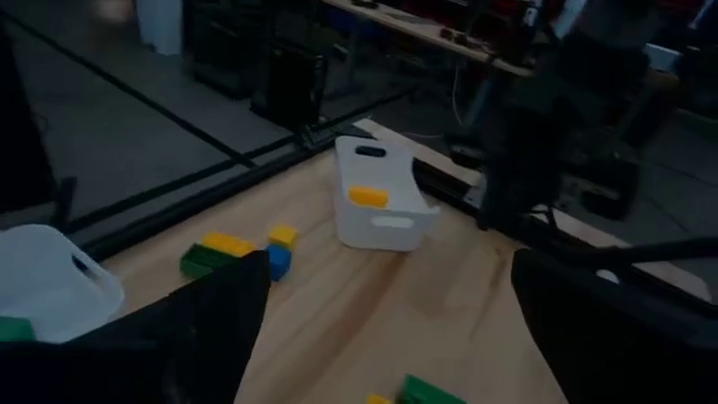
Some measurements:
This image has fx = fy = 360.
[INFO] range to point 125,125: 2.18 m
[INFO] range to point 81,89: 2.39 m
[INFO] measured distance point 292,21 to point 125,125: 1.89 m
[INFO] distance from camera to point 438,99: 3.54 m
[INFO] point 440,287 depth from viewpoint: 0.50 m
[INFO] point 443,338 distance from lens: 0.44 m
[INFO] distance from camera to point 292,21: 3.38 m
